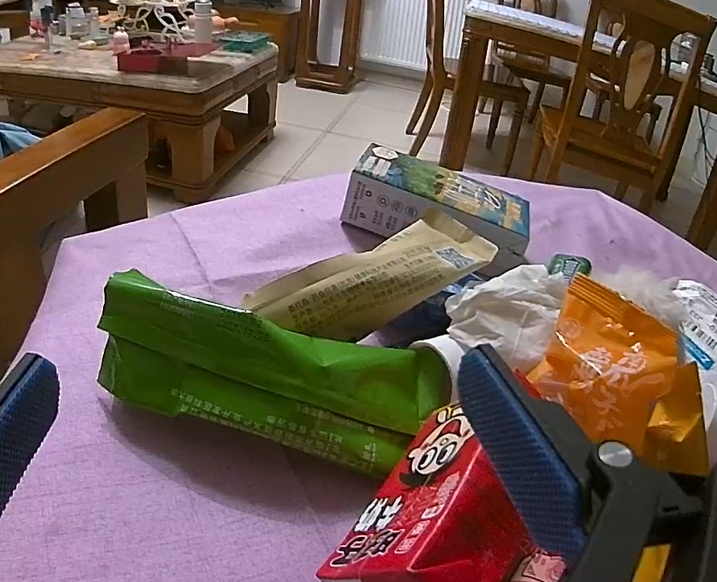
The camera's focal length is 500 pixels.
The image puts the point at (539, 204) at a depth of 17.2 inches.
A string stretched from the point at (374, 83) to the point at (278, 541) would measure 146.6 inches.
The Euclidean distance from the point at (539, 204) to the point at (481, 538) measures 14.8 inches.
